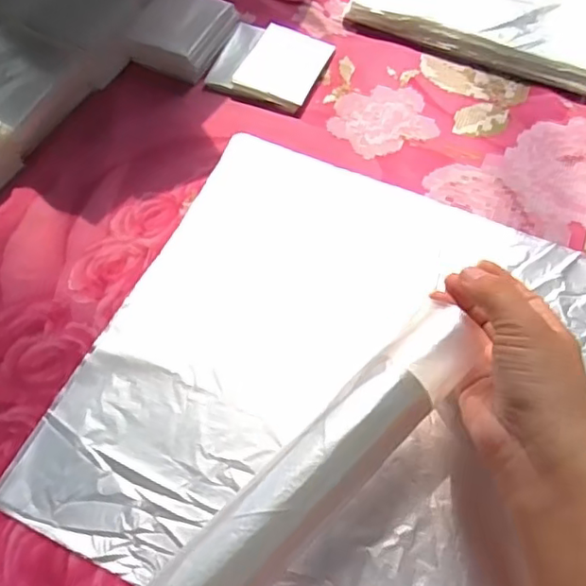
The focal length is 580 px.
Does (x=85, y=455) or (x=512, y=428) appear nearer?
(x=512, y=428)

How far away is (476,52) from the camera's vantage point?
48.8cm

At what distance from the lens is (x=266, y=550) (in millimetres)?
259

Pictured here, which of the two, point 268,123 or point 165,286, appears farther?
point 268,123

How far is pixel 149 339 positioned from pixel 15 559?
0.140 metres

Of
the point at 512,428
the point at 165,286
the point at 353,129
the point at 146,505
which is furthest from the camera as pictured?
the point at 353,129

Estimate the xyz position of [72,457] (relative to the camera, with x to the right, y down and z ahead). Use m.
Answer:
(-0.127, 0.095, 0.332)

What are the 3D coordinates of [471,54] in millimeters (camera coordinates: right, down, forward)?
(151, -203, 490)

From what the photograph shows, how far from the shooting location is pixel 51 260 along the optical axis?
0.397 metres

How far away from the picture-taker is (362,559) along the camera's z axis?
0.307 m

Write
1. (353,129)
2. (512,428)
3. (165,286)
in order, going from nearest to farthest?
(512,428) → (165,286) → (353,129)

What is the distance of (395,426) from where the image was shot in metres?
0.287

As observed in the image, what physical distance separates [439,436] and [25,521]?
23.8cm

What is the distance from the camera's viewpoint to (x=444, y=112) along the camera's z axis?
1.537 ft

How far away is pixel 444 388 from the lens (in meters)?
0.298

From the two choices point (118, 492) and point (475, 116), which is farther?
point (475, 116)

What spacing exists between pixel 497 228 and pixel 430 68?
168 mm

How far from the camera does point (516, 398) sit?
10.40 inches

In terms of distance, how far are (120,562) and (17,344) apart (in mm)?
152

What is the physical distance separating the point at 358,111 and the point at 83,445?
32.3 cm

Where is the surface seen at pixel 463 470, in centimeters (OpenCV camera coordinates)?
(9.8, 10.2, 33.3)

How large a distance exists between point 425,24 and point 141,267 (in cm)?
32.0

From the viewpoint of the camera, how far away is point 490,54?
485 millimetres
